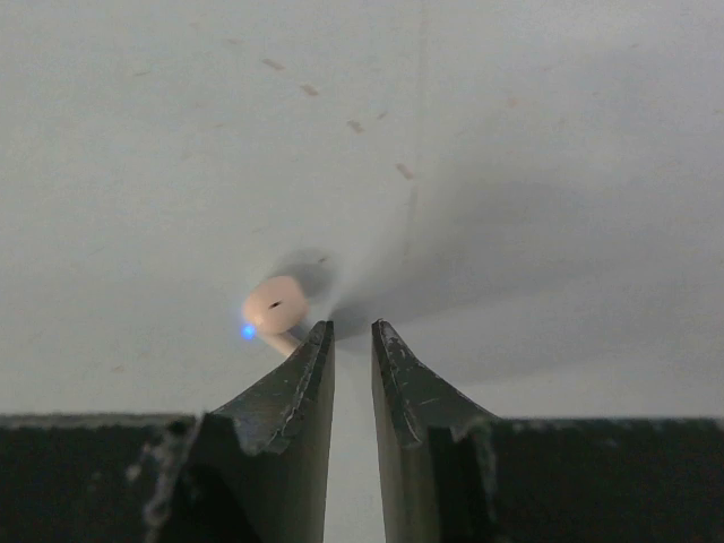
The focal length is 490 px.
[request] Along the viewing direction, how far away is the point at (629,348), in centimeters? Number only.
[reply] 19.0
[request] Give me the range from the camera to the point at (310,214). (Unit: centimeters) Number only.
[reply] 13.7
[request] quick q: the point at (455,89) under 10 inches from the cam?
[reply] yes
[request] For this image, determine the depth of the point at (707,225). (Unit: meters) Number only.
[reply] 0.179
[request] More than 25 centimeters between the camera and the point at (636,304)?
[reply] no
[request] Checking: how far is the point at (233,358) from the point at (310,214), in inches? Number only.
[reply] 1.9
